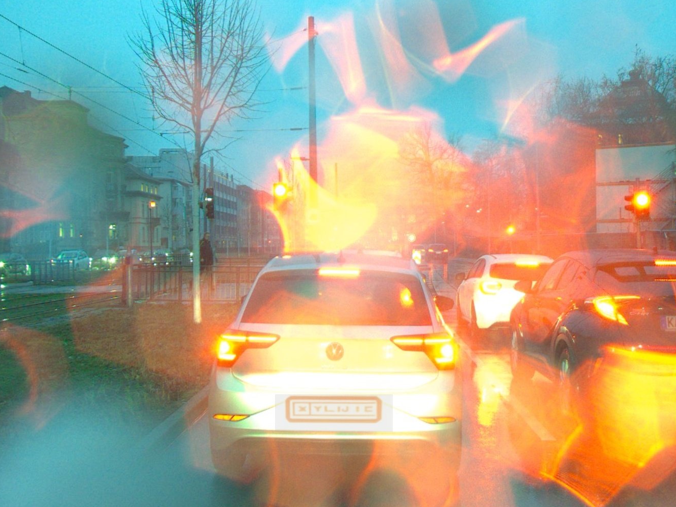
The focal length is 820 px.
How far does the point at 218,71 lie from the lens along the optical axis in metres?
14.7

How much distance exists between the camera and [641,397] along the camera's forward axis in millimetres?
6459

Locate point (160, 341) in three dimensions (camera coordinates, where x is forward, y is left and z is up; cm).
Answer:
(1249, 263, -125)

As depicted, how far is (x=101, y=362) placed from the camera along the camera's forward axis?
1038 cm

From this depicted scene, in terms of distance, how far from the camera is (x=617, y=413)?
659cm

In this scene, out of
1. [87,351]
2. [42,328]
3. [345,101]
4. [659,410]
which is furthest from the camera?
[345,101]

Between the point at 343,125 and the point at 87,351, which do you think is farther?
the point at 343,125

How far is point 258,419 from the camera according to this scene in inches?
201

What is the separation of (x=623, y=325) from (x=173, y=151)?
971 centimetres

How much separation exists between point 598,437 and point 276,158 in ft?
85.1

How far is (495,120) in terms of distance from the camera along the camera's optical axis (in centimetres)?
1362

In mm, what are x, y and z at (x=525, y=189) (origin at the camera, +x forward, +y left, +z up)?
(13569, -3134, 1011)

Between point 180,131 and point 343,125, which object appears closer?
point 180,131

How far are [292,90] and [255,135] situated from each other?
7.33ft

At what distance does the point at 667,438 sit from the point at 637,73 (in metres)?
2.80

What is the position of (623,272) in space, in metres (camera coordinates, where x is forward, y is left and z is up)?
(6.66, -2.35, -0.15)

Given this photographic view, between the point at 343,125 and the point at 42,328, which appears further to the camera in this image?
the point at 343,125

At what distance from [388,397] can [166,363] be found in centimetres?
566

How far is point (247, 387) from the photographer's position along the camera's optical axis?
5.17 m

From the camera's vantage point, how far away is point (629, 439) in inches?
256

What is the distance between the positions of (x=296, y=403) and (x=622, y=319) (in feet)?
9.99

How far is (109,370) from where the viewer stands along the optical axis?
9.55m

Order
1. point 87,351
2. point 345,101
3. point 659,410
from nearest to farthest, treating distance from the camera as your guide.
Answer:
point 659,410
point 87,351
point 345,101
